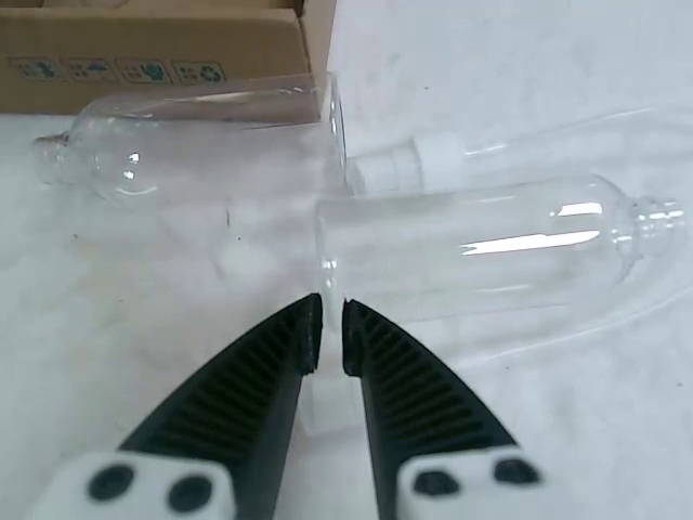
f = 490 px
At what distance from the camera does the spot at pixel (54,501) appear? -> Approximately 2.6 in.
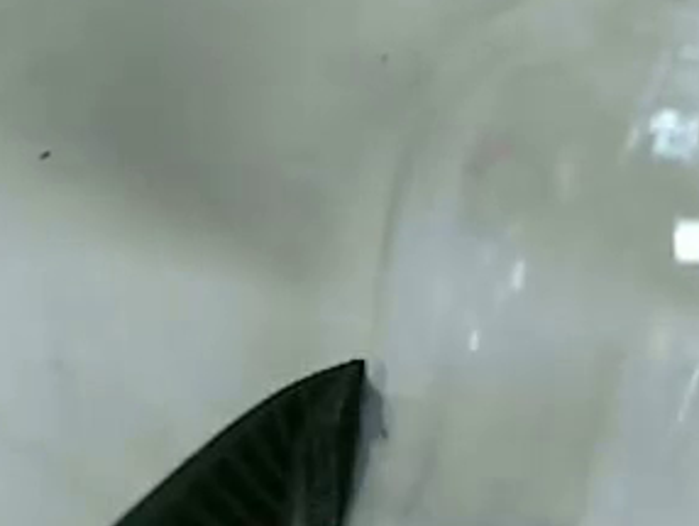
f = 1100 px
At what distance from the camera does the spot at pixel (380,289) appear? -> Approximately 5.3 in.
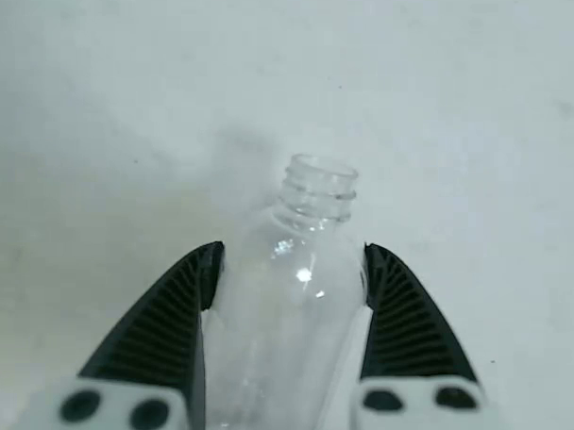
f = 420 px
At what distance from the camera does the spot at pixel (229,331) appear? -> Approximately 5.8 in.
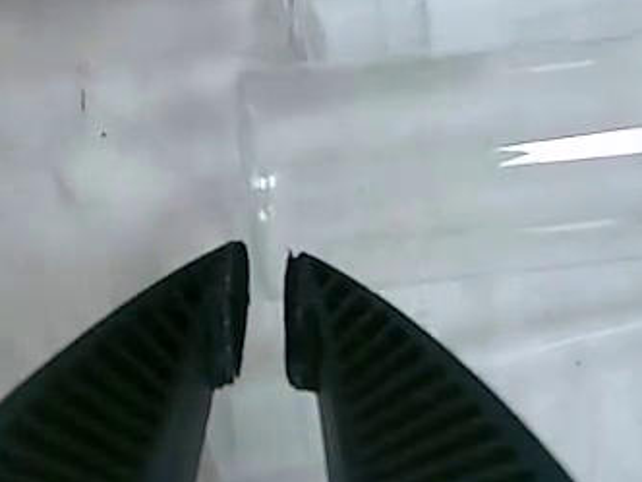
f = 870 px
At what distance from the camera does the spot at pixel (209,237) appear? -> Approximately 7.2 in.
